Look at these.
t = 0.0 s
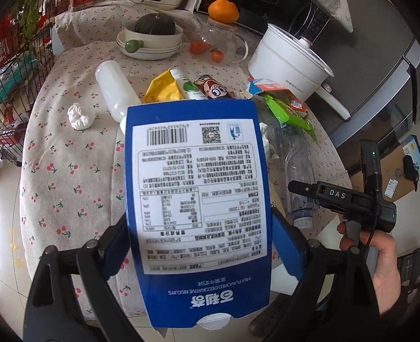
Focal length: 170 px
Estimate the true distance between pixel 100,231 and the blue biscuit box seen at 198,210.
About 5.3 inches.
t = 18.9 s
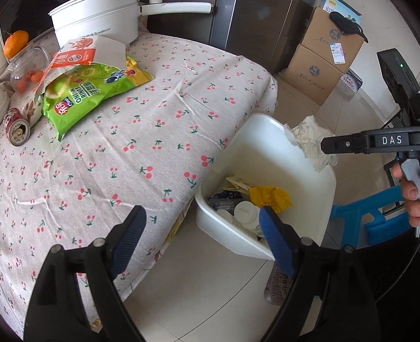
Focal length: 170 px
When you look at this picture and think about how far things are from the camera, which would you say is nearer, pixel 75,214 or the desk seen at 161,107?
Pixel 75,214.
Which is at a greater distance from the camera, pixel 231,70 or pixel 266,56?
Pixel 266,56.
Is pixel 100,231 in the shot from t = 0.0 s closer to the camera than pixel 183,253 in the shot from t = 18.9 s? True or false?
True.
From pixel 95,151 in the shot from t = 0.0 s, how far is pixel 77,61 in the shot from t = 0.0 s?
About 10.8 inches.
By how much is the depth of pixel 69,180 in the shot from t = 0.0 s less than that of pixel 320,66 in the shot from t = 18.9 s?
20.7 inches.
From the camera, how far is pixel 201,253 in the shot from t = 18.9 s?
About 16.2 inches.
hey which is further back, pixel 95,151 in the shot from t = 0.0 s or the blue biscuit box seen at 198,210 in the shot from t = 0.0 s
Pixel 95,151 in the shot from t = 0.0 s.
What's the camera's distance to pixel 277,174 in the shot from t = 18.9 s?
About 15.2 inches.
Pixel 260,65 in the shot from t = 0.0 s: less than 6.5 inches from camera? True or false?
False.
